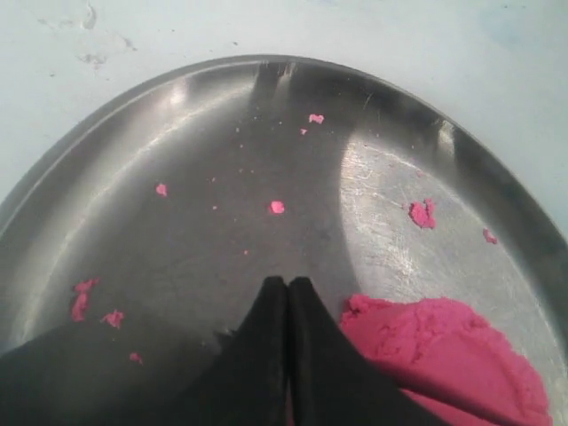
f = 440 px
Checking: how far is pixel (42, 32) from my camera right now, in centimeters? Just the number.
14.7

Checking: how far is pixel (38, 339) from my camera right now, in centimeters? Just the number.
10.8

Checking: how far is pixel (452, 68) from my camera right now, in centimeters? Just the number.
28.0

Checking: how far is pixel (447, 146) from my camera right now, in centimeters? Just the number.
21.9

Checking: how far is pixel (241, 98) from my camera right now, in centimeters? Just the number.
17.2

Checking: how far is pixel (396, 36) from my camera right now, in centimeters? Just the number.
26.4

